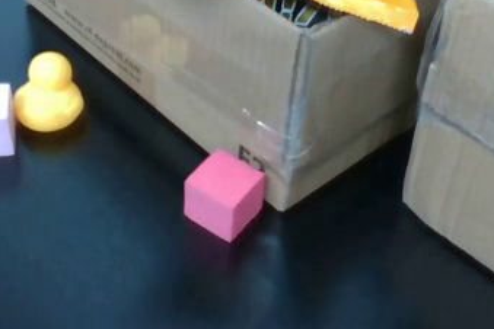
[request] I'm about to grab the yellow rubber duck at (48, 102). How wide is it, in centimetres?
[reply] 4.2 centimetres
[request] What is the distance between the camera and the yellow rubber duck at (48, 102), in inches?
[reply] 23.9 inches
